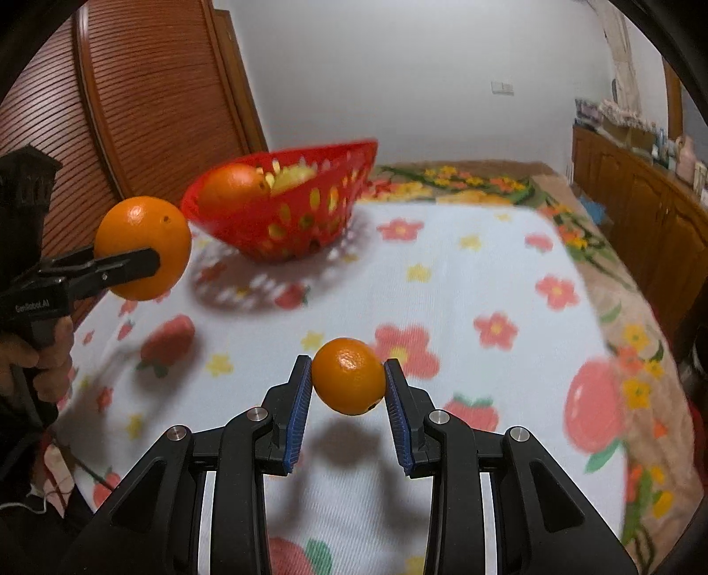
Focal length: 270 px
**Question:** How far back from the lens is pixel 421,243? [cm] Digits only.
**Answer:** 27.6

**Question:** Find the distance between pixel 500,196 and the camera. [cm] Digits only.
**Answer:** 90.2

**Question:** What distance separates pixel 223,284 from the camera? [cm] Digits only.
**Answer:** 29.1

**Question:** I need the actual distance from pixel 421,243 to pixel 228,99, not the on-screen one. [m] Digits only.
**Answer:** 1.289

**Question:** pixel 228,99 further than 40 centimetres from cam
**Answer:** Yes

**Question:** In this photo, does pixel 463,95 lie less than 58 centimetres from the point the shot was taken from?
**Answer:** No

